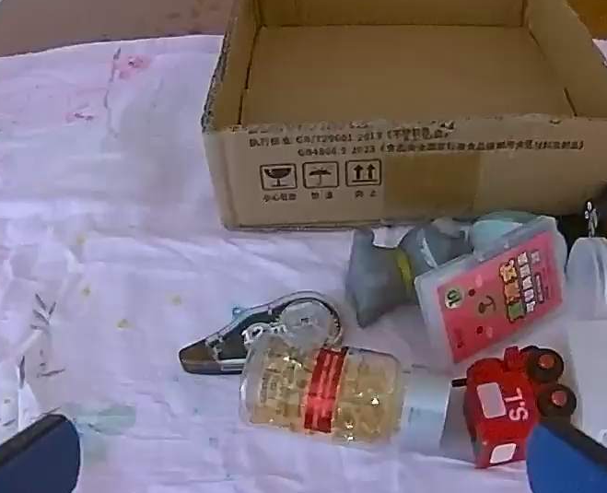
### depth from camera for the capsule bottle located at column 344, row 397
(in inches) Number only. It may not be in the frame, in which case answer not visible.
11.6

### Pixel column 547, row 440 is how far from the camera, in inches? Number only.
4.9

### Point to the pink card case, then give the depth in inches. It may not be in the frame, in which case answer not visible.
column 486, row 295, 13.4 inches

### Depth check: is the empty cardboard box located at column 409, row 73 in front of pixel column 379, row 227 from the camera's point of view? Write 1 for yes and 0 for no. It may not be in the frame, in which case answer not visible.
0

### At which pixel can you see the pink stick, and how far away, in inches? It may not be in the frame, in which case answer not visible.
not visible

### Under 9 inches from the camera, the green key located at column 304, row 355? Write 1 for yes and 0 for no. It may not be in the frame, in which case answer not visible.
not visible

